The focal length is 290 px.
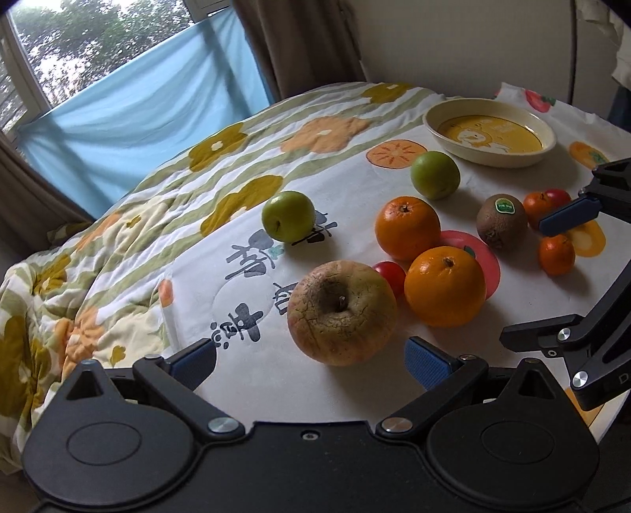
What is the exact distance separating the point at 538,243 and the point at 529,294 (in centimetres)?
6.3

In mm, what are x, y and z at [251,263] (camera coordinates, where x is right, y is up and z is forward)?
(-63, 11, 311)

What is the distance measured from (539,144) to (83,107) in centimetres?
171.9

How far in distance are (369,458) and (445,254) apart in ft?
0.551

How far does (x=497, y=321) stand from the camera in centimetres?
19.2

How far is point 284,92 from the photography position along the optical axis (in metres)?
1.327

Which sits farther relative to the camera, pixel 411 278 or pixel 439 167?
pixel 439 167

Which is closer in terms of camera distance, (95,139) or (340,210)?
(340,210)

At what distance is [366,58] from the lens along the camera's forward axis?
1.233m

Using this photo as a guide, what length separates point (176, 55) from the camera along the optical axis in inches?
41.60

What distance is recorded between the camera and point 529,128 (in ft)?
1.030

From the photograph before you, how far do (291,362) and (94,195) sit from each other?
1.611 metres

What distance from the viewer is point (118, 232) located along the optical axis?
34.06 inches

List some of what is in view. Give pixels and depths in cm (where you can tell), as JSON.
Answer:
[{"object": "kiwi", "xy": [502, 220], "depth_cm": 20.7}, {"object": "big wrinkled apple", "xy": [342, 311], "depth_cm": 18.2}, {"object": "blue sheet", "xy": [138, 106], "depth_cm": 111.6}, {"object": "flowered quilt", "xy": [118, 245], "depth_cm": 82.7}, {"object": "white printed cloth", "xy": [355, 379], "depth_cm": 20.1}, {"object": "cherry tomato", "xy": [390, 274]}]

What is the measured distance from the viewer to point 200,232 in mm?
741

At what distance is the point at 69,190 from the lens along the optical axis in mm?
1132

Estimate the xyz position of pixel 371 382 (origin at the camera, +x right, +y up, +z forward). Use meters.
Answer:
(0.043, -0.077, 0.196)

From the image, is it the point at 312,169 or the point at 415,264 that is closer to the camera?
the point at 415,264
